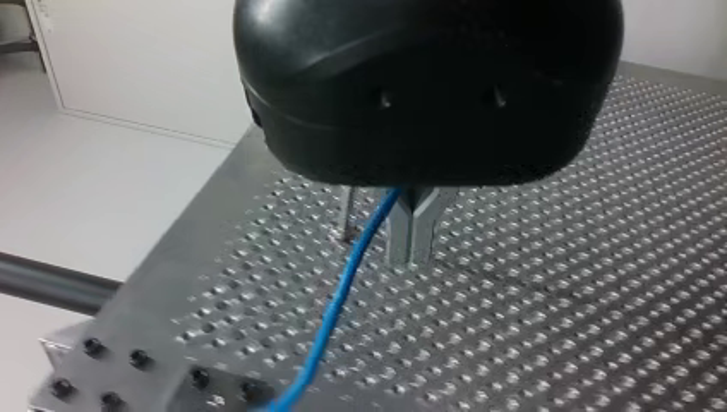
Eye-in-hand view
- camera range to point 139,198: 1428mm
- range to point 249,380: 317mm
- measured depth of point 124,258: 1270mm
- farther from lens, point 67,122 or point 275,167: point 67,122
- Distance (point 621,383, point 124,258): 1190mm
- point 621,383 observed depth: 358mm
